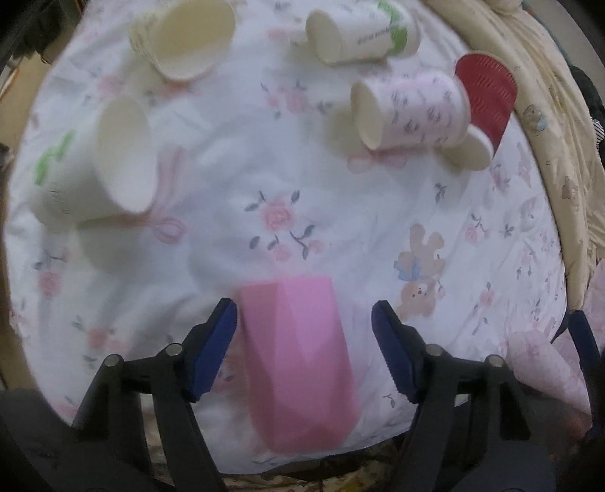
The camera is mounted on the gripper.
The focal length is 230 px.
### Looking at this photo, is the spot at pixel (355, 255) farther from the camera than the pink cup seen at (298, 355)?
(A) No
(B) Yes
B

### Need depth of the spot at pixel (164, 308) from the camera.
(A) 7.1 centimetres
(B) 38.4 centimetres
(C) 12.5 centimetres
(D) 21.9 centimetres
C

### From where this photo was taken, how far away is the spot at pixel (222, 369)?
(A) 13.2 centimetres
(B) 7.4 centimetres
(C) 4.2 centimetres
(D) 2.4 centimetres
A

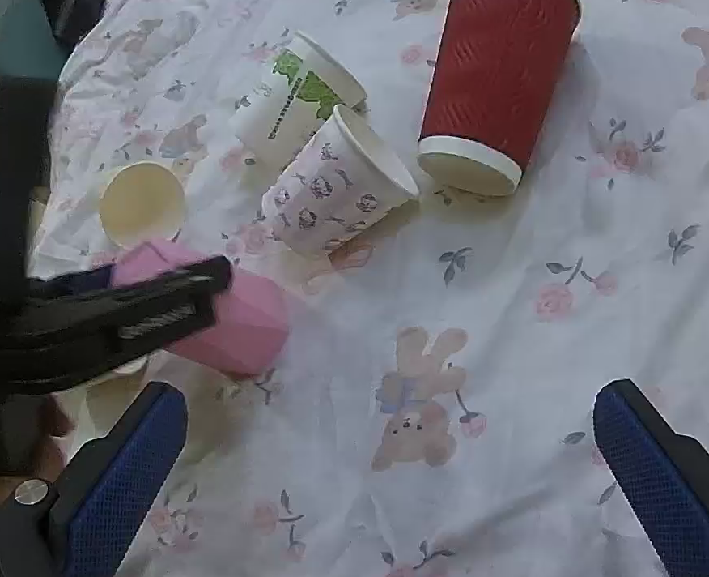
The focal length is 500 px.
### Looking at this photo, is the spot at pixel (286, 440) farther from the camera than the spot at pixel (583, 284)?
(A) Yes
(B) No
A

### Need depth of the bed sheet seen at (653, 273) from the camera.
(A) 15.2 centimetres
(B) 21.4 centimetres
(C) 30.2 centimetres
B

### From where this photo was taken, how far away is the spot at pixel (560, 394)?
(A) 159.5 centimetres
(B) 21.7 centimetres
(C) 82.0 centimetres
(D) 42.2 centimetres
B

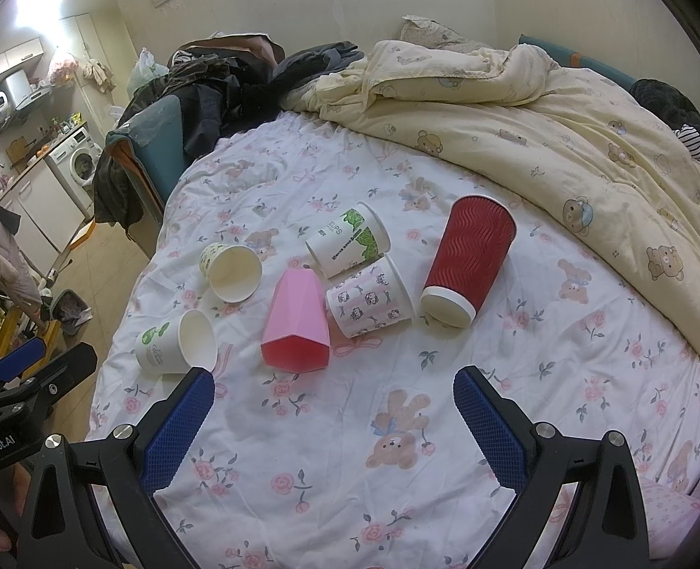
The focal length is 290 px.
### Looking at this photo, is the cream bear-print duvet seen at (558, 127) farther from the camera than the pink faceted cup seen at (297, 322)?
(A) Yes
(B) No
A

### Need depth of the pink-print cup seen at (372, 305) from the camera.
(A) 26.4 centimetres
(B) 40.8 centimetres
A

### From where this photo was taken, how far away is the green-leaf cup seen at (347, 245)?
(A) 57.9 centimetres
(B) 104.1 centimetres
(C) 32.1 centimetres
C

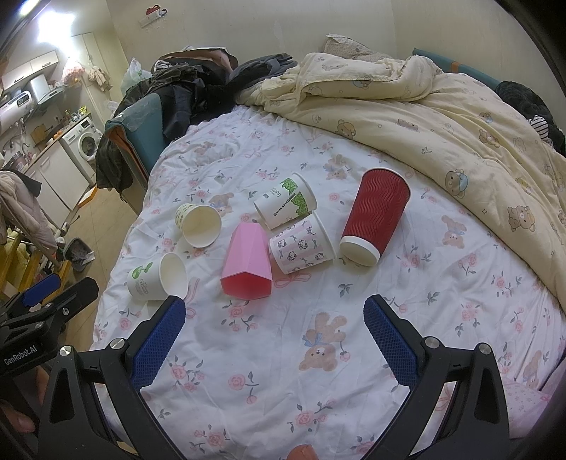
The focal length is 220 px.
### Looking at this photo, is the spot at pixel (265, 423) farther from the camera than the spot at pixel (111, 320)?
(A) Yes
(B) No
B

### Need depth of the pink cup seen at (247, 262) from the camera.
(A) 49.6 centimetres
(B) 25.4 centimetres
B

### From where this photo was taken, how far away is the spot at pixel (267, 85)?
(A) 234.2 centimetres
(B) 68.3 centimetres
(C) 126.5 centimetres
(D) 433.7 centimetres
B

